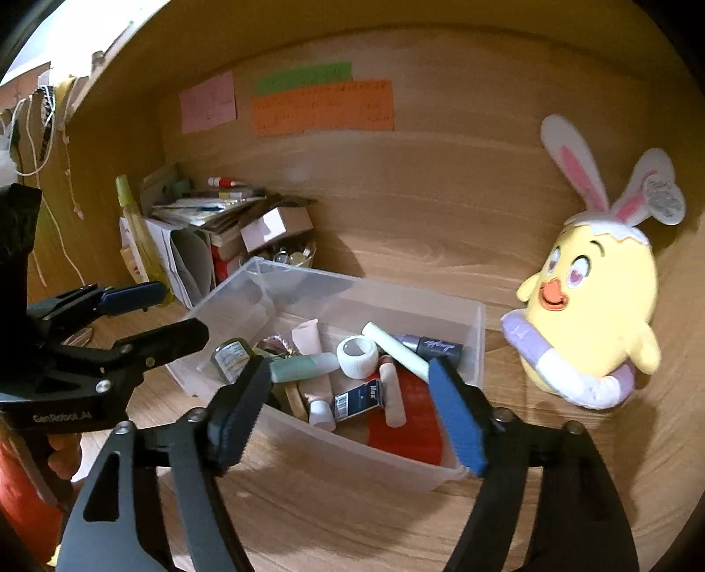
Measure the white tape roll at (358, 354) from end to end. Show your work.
Actual size: about 3.8 cm
Edges: (337, 357), (378, 357)
Apparent size = 378 - 337 = 41 px
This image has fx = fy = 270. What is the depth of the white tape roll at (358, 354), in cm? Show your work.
Distance = focal length * actual size / apparent size = 270 * 3.8 / 41 = 25.0 cm
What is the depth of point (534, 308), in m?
0.215
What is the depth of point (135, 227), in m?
0.295
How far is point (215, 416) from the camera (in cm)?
6.8
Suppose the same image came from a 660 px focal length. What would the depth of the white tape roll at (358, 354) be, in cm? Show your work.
Distance = focal length * actual size / apparent size = 660 * 3.8 / 41 = 61.2 cm
